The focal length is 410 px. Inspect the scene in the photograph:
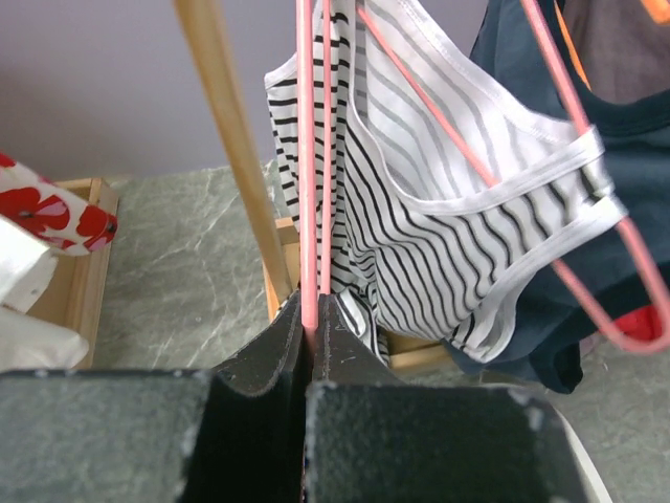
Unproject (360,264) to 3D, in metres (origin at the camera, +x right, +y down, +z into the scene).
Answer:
(0.028, 0.011, 0.424)

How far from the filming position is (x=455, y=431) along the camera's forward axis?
0.101 feet

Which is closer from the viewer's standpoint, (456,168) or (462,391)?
(462,391)

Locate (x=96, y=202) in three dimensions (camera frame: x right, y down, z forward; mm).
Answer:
(-354, -77, 608)

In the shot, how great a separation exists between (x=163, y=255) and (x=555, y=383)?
53.3 centimetres

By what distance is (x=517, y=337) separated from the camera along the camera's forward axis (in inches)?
11.72

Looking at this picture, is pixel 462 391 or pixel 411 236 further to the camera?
pixel 411 236

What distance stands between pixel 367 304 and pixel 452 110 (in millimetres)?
268

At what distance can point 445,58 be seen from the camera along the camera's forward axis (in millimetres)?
251

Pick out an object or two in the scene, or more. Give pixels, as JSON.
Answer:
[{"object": "thin pink wire hanger", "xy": [308, 157]}]

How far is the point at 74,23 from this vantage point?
48.3cm

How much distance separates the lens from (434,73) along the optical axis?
0.259 m

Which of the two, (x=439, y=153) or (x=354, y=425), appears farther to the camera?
(x=439, y=153)

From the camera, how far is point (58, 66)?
0.521 meters

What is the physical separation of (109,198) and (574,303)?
0.648 m

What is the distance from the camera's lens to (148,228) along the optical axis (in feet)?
2.104

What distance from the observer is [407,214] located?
0.963 ft

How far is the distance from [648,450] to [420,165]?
458mm
